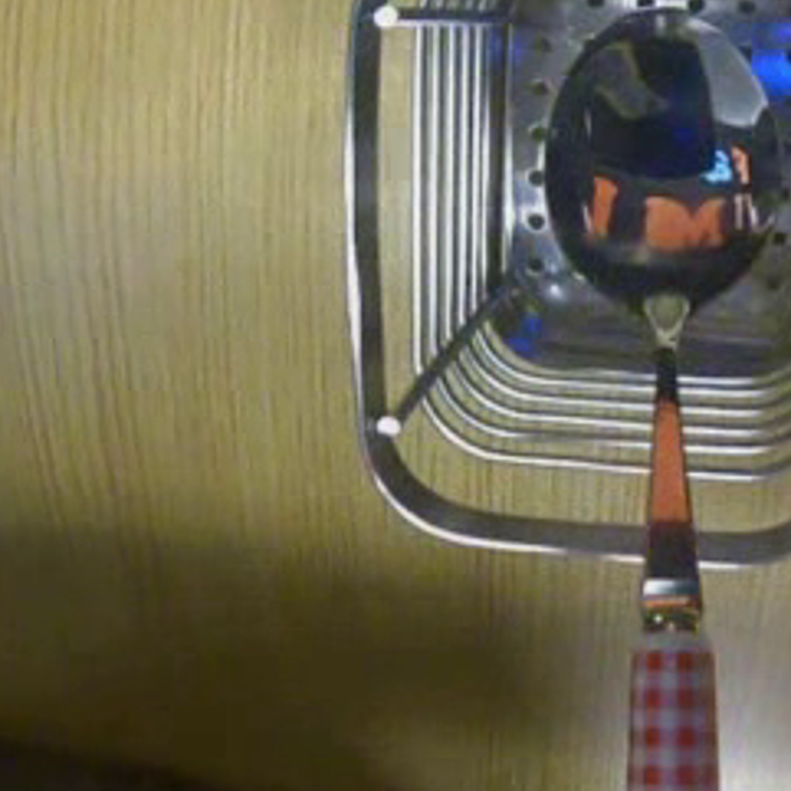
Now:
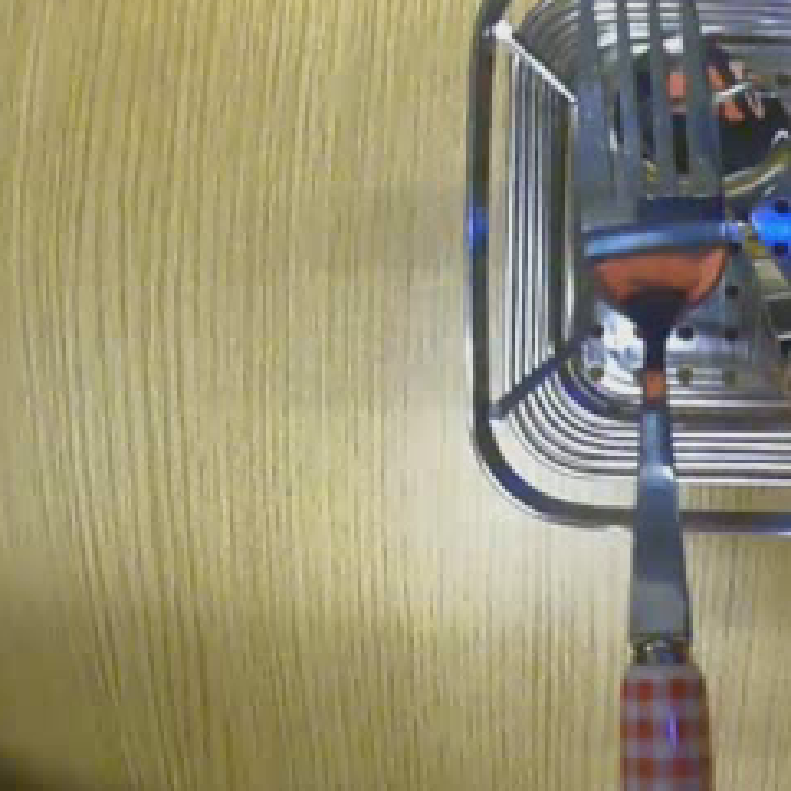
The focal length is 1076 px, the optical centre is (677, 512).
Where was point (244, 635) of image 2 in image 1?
[198, 544]
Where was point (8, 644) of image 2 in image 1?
out of view
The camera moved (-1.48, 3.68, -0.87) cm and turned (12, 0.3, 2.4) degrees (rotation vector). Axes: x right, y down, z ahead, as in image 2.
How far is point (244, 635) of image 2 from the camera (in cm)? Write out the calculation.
Match in image 1: (198, 544)
Lens distortion: too large to triangulate
Depth by eye ≈ 29.3 cm
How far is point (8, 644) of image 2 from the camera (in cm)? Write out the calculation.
Match in image 1: out of view, so can't triangulate
Depth by eye ≈ 30.3 cm
